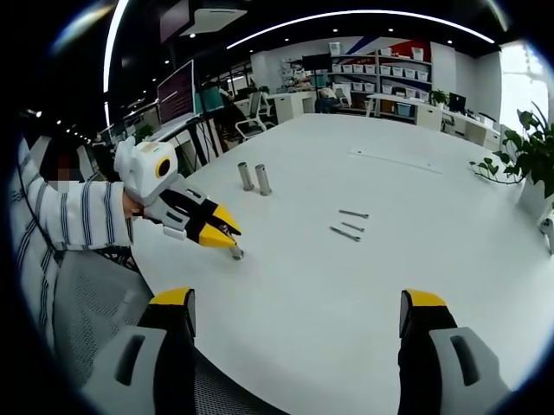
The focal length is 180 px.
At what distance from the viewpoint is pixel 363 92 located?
3818 millimetres

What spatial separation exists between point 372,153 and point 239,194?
0.396 meters

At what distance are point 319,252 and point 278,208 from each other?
0.422 ft

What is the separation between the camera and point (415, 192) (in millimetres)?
325

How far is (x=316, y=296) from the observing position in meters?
0.204

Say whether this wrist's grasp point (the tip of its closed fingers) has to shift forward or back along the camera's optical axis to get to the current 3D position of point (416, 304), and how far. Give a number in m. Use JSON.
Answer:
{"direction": "back", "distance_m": 0.054}

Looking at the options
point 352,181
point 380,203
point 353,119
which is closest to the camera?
point 380,203

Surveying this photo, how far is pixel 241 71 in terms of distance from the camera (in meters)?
4.478

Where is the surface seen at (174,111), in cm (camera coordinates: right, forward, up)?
(-49.6, 59.2, 43.5)

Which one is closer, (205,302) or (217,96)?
(205,302)

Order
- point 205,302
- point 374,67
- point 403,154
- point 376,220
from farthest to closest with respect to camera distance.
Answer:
point 374,67 > point 403,154 > point 376,220 > point 205,302

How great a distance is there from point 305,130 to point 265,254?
25.57 inches

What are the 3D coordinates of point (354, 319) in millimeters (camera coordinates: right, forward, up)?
(74, 172, -122)

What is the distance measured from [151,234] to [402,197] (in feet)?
1.828

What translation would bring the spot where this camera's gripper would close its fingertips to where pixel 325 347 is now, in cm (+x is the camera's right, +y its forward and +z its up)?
(3.4, 2.8, -8.3)

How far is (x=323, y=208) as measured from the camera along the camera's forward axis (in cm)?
32.8

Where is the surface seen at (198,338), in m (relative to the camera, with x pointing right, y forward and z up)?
(-0.113, 0.169, -0.160)

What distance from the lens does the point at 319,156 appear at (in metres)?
0.502

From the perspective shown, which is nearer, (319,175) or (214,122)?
(319,175)

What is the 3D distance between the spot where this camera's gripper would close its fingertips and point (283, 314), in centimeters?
8.9

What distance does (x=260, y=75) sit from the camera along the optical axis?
457.7 centimetres

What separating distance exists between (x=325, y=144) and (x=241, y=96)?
5.348 metres

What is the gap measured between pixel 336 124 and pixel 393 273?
770mm

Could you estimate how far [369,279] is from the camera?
20.8 centimetres

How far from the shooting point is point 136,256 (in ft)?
0.951

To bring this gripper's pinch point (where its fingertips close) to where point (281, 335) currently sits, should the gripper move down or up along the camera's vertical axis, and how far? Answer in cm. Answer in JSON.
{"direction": "down", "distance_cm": 7.6}

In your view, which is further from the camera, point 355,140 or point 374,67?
point 374,67
